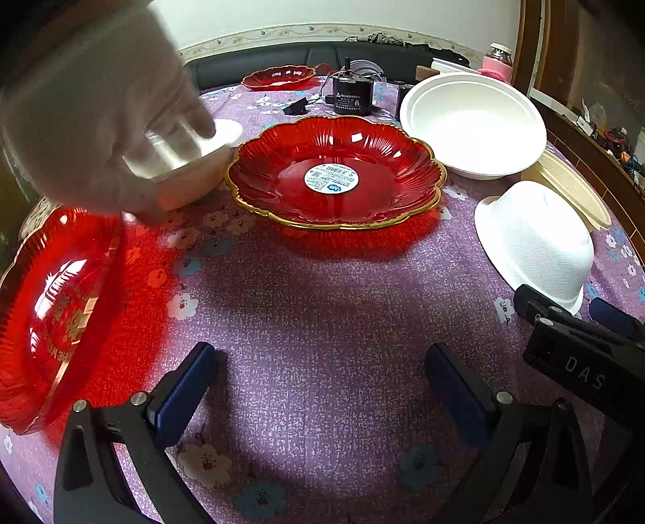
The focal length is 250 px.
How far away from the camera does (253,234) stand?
164mm

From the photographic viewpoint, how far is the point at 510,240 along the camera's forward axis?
0.13 metres

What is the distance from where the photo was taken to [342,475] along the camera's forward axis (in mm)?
82

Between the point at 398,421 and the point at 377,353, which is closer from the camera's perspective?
the point at 398,421

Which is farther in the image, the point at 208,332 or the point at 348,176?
the point at 348,176

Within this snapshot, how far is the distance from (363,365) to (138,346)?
0.429 feet

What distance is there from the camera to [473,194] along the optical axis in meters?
0.20

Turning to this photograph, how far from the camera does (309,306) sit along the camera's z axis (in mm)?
133

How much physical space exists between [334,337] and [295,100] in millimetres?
403

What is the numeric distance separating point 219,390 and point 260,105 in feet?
1.39

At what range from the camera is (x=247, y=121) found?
0.30 meters

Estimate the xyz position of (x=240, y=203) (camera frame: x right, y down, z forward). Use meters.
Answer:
(-0.050, -0.041, 0.140)

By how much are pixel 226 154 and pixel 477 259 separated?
200 mm

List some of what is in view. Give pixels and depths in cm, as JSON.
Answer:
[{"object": "red gold-rimmed plate", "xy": [335, 181], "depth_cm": 18.8}, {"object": "cream bowl", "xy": [194, 177], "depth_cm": 14.8}]

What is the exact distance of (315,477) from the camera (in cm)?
8.1

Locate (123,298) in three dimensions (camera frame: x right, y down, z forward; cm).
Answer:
(-14.0, 1.8, 13.3)

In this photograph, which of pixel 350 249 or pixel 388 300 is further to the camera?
pixel 350 249

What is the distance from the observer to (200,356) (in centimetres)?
9.4
